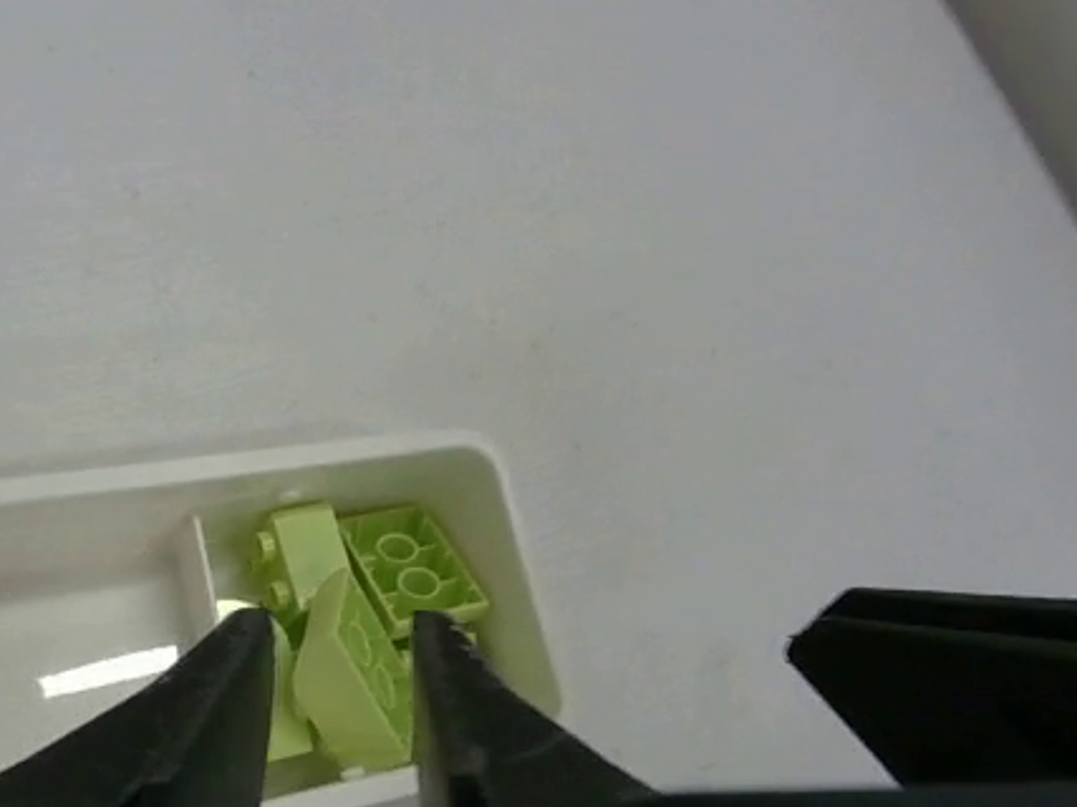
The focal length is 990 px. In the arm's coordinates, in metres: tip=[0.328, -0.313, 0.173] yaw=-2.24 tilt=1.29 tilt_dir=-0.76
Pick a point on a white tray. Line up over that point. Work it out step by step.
White tray: at (16, 603)
Spot straight below the gripper: (206, 780)
Gap right in the picture ≈ -0.061 m
Gap up in the picture ≈ 0.048 m
Picture right, in the arm's axes = (cos(yaw), sin(yaw)) = (cos(-2.24), sin(-2.24)) = (-0.620, -0.784)
Picture up, in the arm's axes = (-sin(yaw), cos(yaw)) = (0.784, -0.620)
Move = gap right × picture right + gap up × picture up = -0.061 × (-0.620, -0.784) + 0.048 × (0.784, -0.620) = (0.075, 0.018) m
Goal = tip + move = (0.328, -0.313) + (0.075, 0.018) = (0.403, -0.295) m
Distance to move = √(0.075² + 0.018²) = 0.077 m
Lined up before the move (within 0.02 m)? 0.077 ≥ 0.02, so no
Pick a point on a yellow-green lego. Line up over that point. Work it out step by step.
Yellow-green lego: at (351, 684)
Spot straight below the gripper: (206, 780)
Gap right in the picture ≈ 0.028 m
Gap up in the picture ≈ 0.017 m
Picture right, in the arm's axes = (cos(yaw), sin(yaw)) = (cos(-2.24), sin(-2.24)) = (-0.620, -0.784)
Picture up, in the arm's axes = (-sin(yaw), cos(yaw)) = (0.784, -0.620)
Move = gap right × picture right + gap up × picture up = 0.028 × (-0.620, -0.784) + 0.017 × (0.784, -0.620) = (-0.004, -0.032) m
Goal = tip + move = (0.328, -0.313) + (-0.004, -0.032) = (0.324, -0.345) m
Distance to move = √((-0.004)² + (-0.032)²) = 0.032 m
Lined up before the move (within 0.02 m)? 0.032 ≥ 0.02, so no
